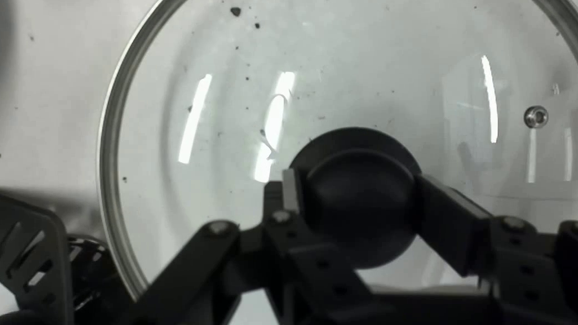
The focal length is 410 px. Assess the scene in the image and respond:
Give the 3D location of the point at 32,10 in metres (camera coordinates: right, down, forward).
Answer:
(-0.163, -0.097, 0.251)

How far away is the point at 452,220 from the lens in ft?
0.445

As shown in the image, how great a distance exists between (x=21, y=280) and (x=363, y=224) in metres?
0.244

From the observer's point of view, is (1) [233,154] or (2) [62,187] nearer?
(1) [233,154]

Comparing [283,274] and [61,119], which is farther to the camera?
[61,119]

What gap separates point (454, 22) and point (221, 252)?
0.180 metres

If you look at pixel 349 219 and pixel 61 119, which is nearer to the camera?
pixel 349 219

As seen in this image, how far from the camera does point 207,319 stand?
0.323 feet

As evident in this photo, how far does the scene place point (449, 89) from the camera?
8.75 inches

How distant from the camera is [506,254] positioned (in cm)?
10.6

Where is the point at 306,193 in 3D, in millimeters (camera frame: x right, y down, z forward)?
(6, 11, 151)

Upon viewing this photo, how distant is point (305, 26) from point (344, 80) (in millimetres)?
36

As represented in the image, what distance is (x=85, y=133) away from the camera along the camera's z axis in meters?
0.273

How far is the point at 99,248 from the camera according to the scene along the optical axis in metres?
0.289

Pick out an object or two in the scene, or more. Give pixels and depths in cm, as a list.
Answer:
- black knob (362, 198): 14.7 cm

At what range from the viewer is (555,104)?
21.7cm

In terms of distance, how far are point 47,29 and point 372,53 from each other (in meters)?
0.204

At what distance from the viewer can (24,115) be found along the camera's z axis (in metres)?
0.271
